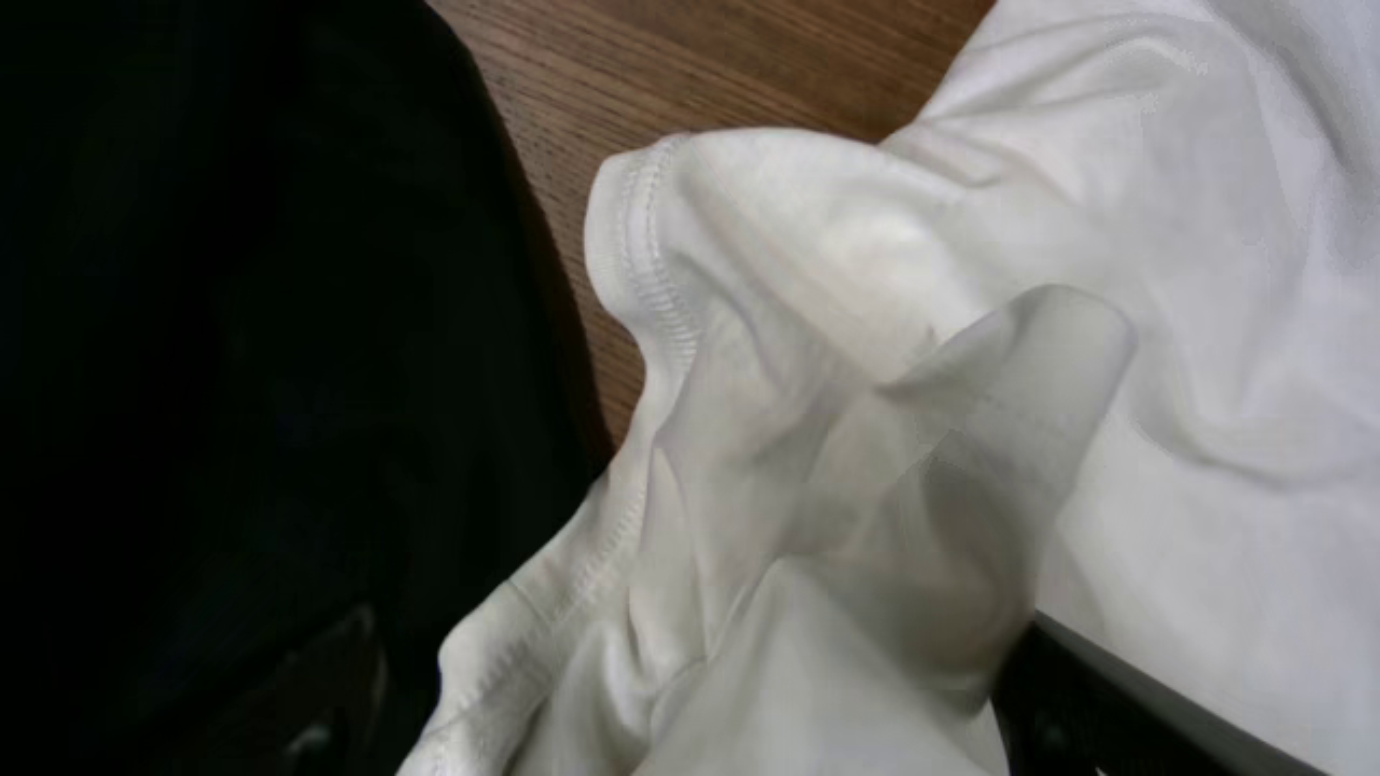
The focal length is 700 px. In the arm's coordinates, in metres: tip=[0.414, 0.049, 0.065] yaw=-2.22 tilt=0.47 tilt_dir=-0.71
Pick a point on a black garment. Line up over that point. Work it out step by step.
Black garment: at (305, 451)
Where the gripper would land: (679, 568)
Error right in the image ≈ -0.087 m
Error up in the image ≈ 0.021 m
Image right, in the arm's axes = (cos(yaw), sin(yaw)) = (cos(-2.22), sin(-2.22)) = (-0.605, -0.797)
Image up, in the arm's axes = (-sin(yaw), cos(yaw)) = (0.797, -0.605)
Move = error right · image right + error up · image up = -0.087 · (-0.605, -0.797) + 0.021 · (0.797, -0.605) = (0.069, 0.057) m
Goal = tip + move = (0.414, 0.049) + (0.069, 0.057) = (0.483, 0.106) m
Distance to move = √(0.069² + 0.057²) = 0.089 m
Lined up to begin with (within 0.02 m)? 0.089 ≥ 0.02, so no
